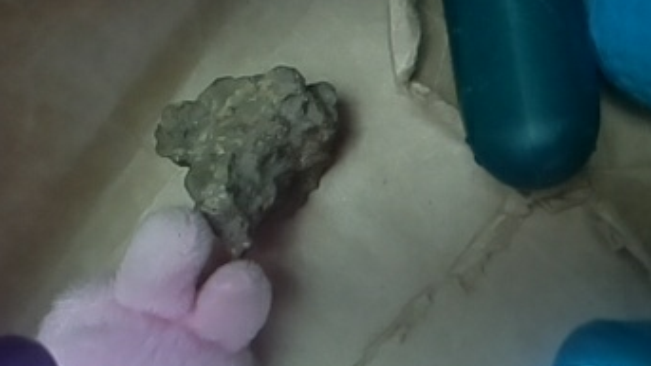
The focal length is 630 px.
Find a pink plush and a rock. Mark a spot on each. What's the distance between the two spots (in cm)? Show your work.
Pink plush: pixel (147, 342), depth: about 11.5 cm
Rock: pixel (257, 141), depth: about 11.9 cm
Difference across the image: about 4.2 cm
Depth difference = 11.9 - 11.5 = 0.4 cm
Distance = sqrt(difference across the image^2 + depth difference^2) = sqrt(4.2^2 + 0.4^2) = 4.2 cm
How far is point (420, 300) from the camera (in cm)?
13.7
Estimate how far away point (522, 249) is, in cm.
13.5
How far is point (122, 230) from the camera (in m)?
0.152
